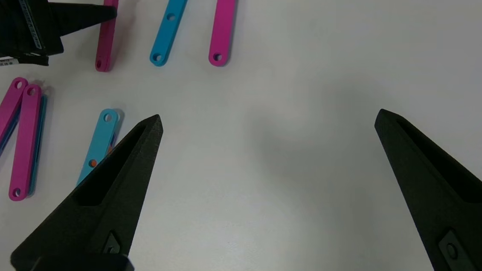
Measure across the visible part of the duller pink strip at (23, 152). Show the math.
Real size ≈ 13.0 cm
Edge pixels: (17, 200), (34, 84)
Apparent size = √((34 − 17)² + (200 − 84)²) = 117 px
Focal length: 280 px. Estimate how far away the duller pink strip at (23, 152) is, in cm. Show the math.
Distance from the camera = focal length × real size ÷ apparent size = 280 × 13.0 ÷ 117 = 31.1 cm
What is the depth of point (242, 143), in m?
0.282
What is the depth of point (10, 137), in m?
0.318
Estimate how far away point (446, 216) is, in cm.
7.8
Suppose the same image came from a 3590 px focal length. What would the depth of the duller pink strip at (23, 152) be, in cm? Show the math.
Distance from the camera = focal length × real size ÷ apparent size = 3590 × 13.0 ÷ 117 = 398.9 cm
